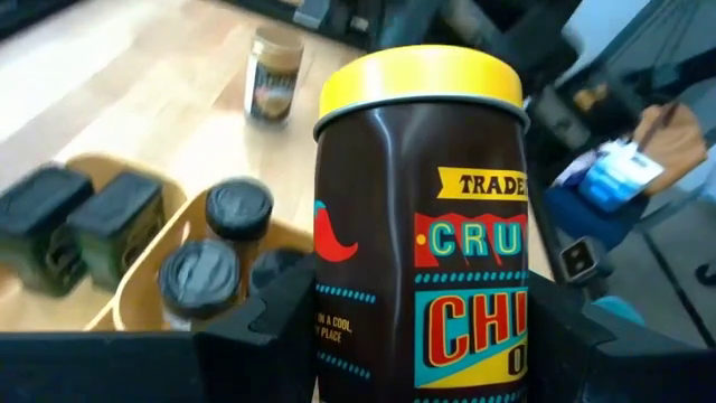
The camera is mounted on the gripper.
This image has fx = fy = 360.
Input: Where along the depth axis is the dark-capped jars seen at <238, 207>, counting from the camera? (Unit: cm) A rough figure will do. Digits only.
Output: 24
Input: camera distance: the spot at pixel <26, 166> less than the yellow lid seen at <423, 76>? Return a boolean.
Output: False
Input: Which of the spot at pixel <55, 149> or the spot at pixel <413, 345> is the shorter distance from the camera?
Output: spot at pixel <413, 345>
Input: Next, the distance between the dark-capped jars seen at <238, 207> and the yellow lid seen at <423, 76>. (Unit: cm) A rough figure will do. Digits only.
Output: 19
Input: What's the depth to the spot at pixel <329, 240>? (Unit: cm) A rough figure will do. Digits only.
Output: 8
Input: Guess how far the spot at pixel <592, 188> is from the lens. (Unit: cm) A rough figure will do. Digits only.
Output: 110
